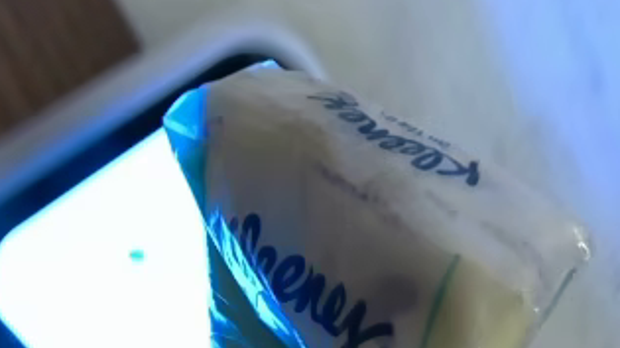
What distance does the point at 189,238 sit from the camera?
137 mm

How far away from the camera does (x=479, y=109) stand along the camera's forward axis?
0.191 metres

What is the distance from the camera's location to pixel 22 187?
119mm

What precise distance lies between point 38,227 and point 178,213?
27mm

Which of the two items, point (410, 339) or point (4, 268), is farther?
point (4, 268)

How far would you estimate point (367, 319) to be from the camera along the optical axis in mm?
72

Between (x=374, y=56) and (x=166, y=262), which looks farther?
(x=374, y=56)

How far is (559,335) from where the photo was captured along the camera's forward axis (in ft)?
0.712

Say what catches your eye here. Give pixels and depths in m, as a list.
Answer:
- scanner [69,297]: 0.122 m
- tissue pack [367,258]: 0.074 m

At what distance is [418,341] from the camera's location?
6.8 cm

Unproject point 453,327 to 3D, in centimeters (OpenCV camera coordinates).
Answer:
(1.5, 1.6, 6.6)

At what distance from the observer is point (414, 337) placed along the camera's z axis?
6.8 cm

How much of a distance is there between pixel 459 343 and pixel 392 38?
14.1 centimetres

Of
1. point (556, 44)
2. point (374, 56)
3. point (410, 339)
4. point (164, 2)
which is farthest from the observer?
point (164, 2)

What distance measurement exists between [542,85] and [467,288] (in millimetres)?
129

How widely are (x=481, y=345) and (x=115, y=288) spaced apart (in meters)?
0.083

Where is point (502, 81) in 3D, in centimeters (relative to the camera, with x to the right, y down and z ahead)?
(5.7, -2.7, 18.4)

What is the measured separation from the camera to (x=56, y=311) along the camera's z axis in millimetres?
121
